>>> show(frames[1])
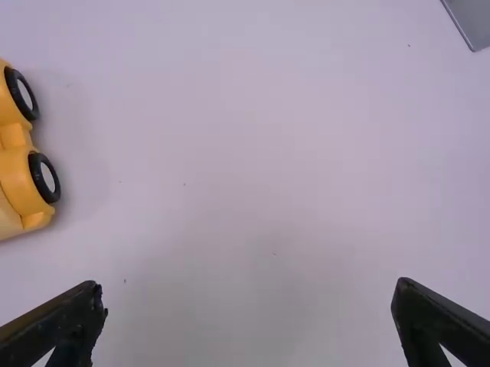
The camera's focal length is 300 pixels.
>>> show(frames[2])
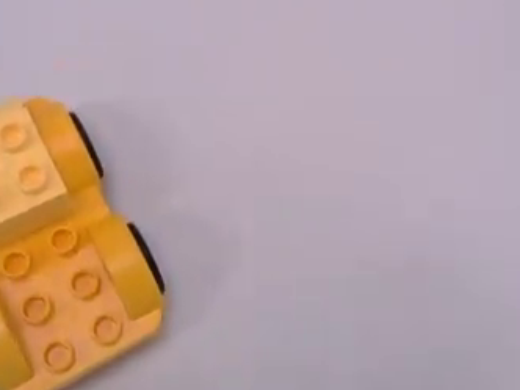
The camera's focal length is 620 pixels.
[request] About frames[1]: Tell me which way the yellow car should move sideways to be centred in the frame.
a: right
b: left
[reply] a
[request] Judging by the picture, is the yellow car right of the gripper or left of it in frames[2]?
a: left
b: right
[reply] a
